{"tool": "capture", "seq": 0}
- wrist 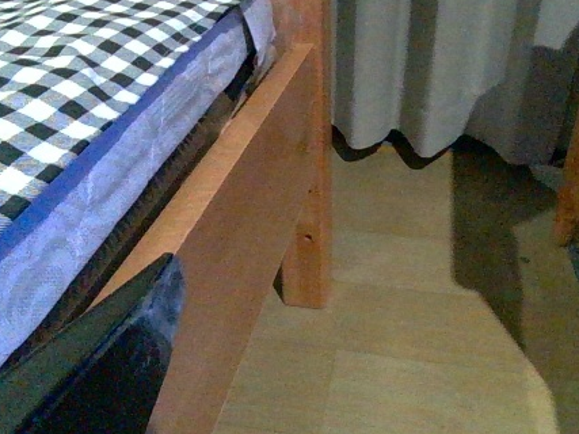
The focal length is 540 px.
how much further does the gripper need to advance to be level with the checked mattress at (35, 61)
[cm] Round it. 17
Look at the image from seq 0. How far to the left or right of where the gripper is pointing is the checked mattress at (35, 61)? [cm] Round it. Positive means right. -16
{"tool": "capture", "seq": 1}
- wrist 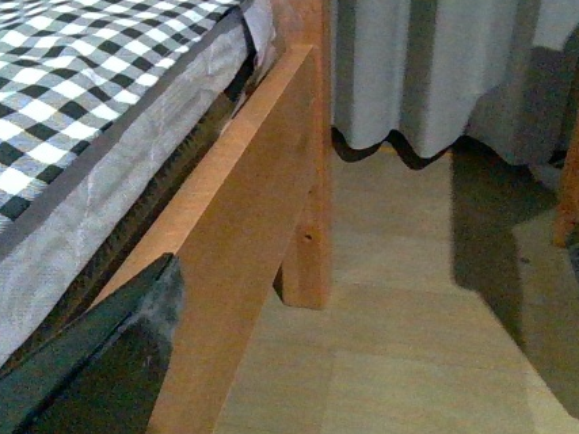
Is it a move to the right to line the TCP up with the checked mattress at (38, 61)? no
